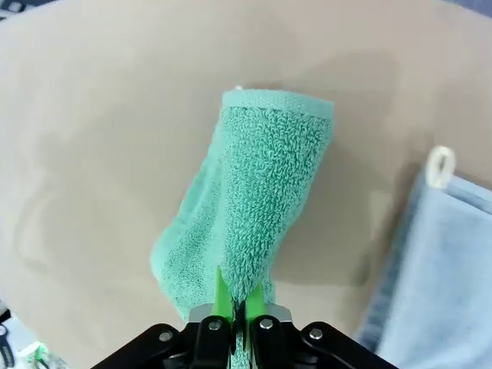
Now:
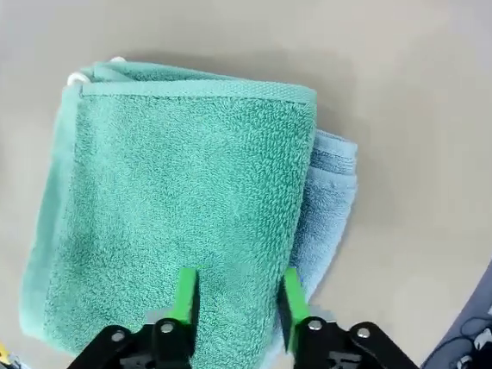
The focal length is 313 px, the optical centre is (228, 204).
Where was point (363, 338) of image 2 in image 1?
on the gripper
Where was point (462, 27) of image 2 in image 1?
out of view
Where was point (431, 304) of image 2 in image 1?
out of view
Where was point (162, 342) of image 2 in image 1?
on the gripper
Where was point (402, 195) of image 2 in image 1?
out of view
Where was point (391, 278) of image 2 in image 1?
out of view
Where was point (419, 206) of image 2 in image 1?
out of view
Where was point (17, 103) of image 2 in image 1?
hidden
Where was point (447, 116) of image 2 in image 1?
out of view
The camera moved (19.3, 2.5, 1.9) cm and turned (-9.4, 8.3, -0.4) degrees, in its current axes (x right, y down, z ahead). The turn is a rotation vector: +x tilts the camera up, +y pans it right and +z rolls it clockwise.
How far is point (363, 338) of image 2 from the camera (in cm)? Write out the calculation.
Same point in image 1: it moves with the camera, so can't triangulate
Estimated depth ~ 9.3 cm
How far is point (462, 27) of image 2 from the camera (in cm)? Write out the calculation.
Same point in image 1: out of view, so can't triangulate
Estimated depth ~ 13.3 cm
